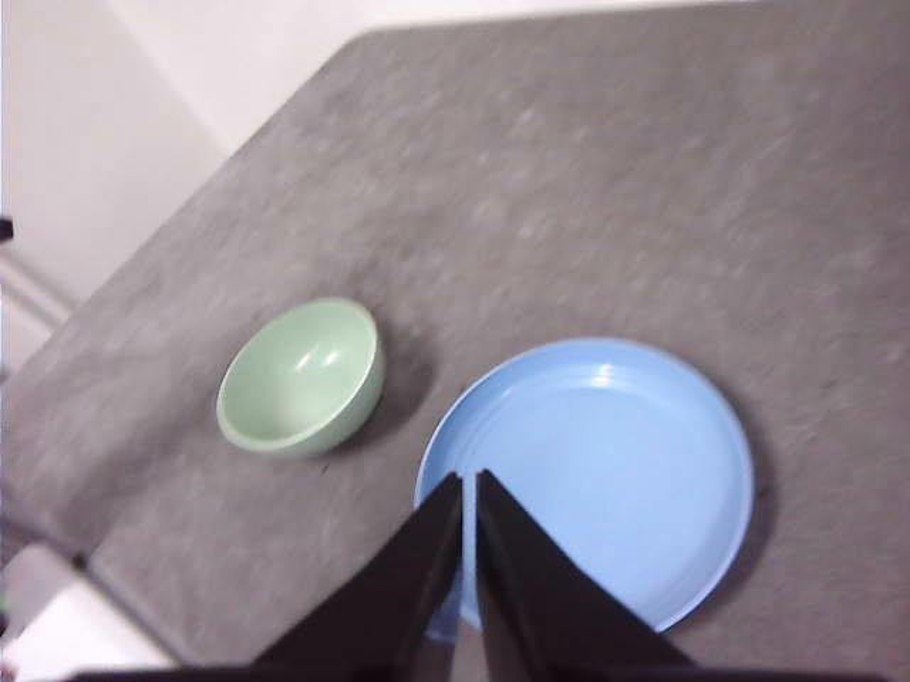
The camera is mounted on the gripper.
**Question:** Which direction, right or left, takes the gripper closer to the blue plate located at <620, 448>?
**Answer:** right

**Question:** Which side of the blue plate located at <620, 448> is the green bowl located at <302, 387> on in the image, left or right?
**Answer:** left

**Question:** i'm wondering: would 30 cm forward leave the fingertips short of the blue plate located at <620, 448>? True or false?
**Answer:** false

